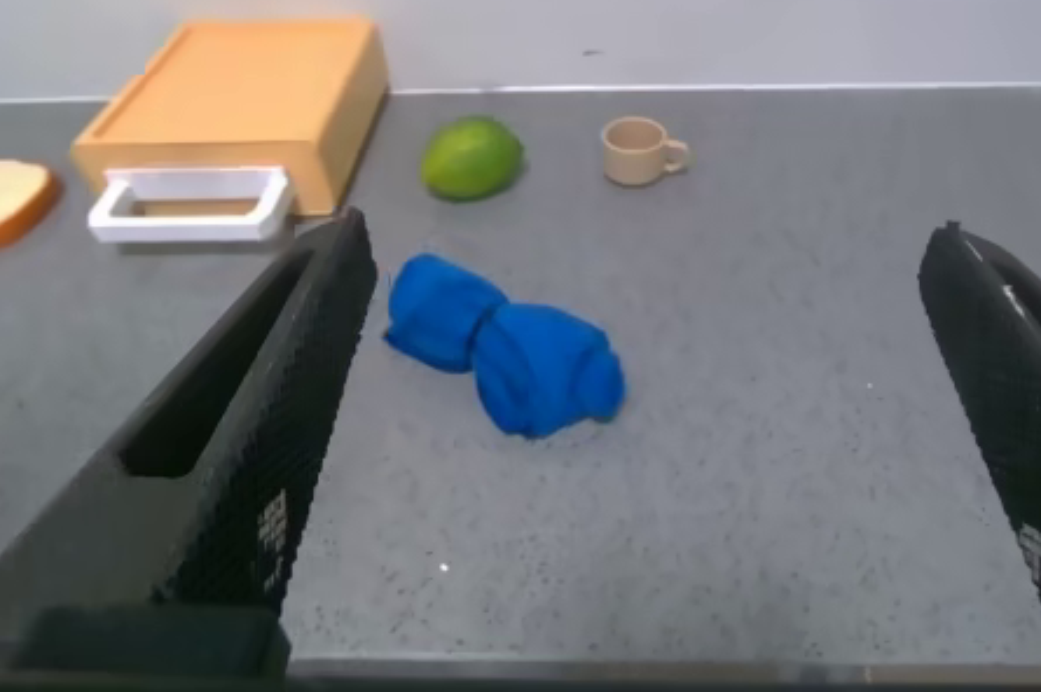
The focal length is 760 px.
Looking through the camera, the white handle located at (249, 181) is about 0.60 m away.
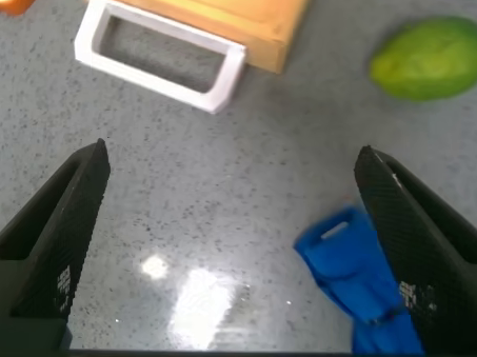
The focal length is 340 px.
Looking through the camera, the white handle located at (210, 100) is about 0.28 m away.
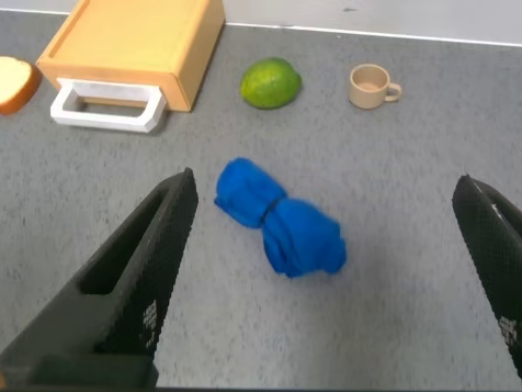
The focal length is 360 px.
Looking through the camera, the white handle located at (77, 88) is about 0.49 m away.
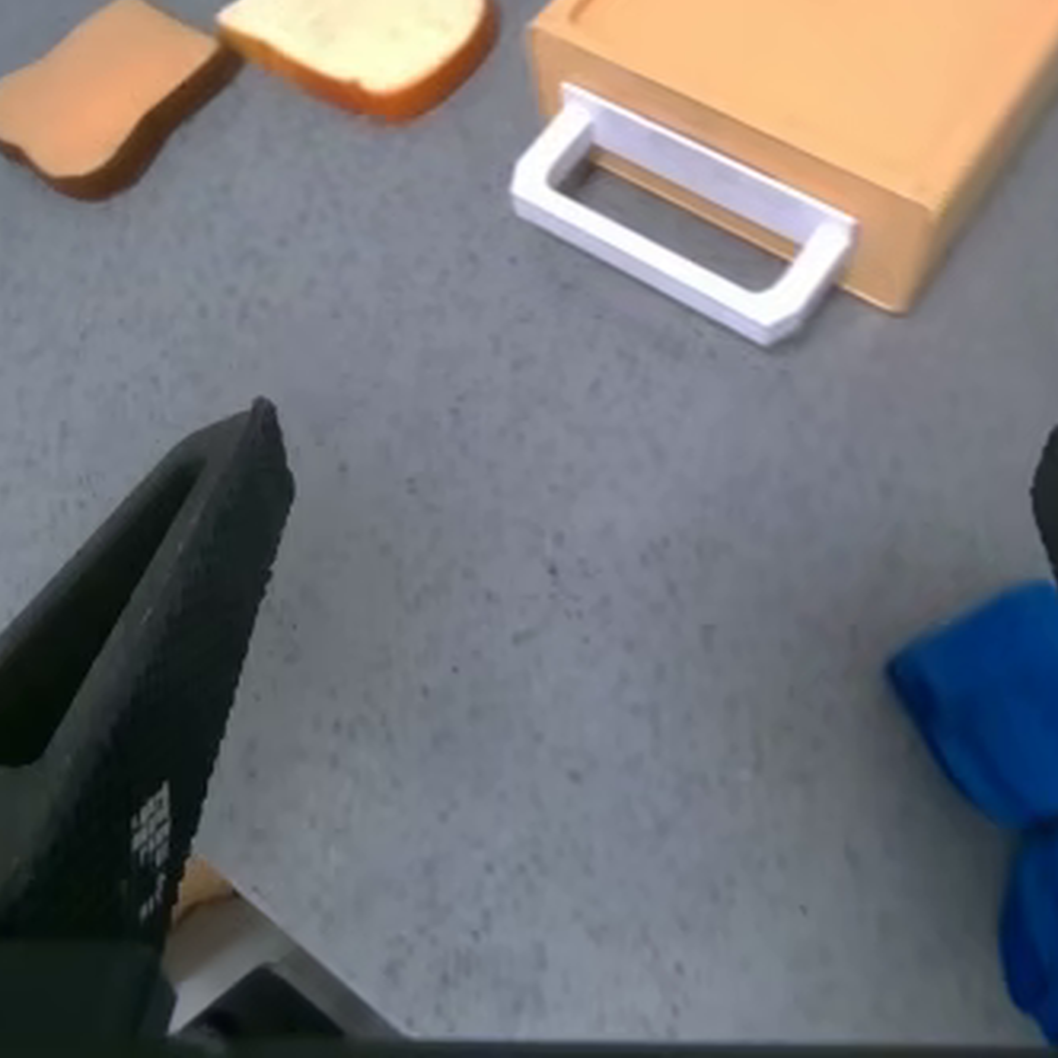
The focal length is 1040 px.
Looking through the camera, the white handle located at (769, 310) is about 0.42 m away.
